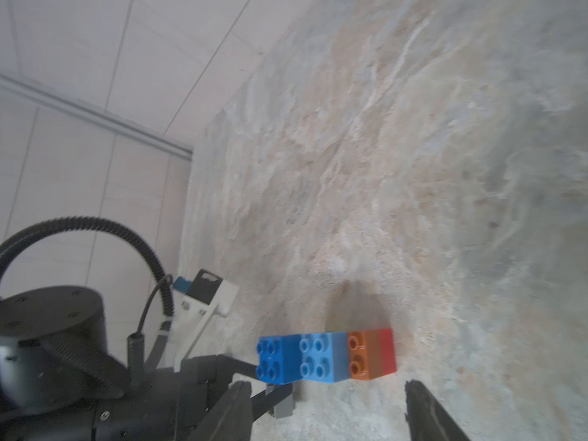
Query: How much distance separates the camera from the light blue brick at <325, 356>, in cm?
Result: 19.1 cm.
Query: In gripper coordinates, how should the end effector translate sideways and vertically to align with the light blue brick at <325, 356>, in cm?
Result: 0.1 cm left, then 6.7 cm down.
